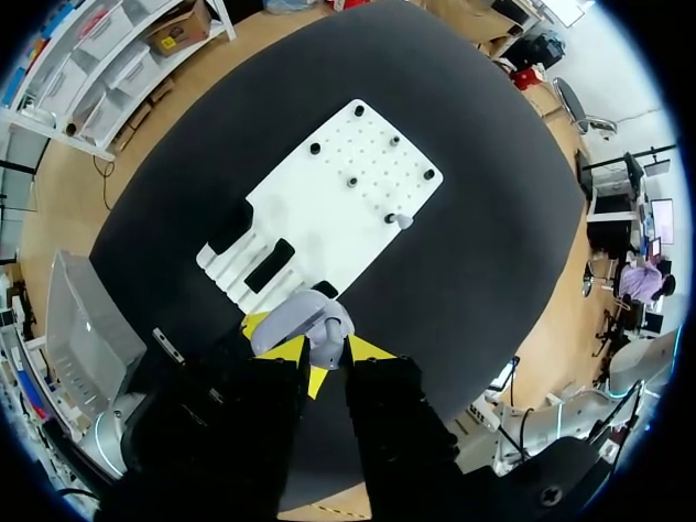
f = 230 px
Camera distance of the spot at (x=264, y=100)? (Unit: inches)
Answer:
9.6
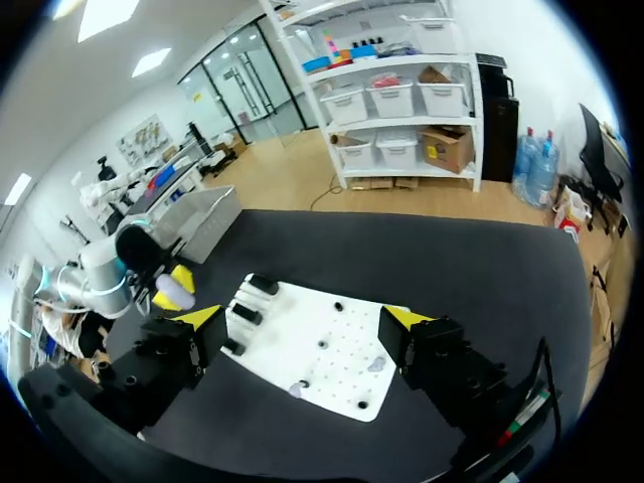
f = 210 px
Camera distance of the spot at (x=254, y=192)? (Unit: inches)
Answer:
95.3
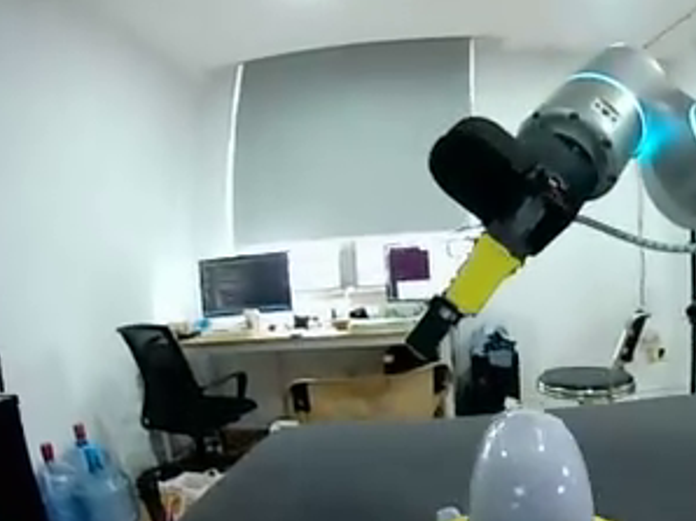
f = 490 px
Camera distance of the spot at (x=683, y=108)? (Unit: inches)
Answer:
13.9
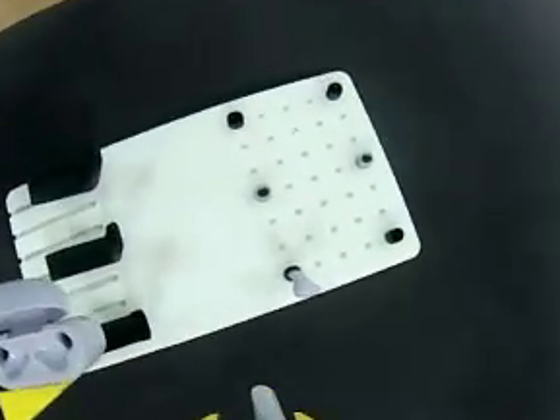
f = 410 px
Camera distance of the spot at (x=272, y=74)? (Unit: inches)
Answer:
12.6
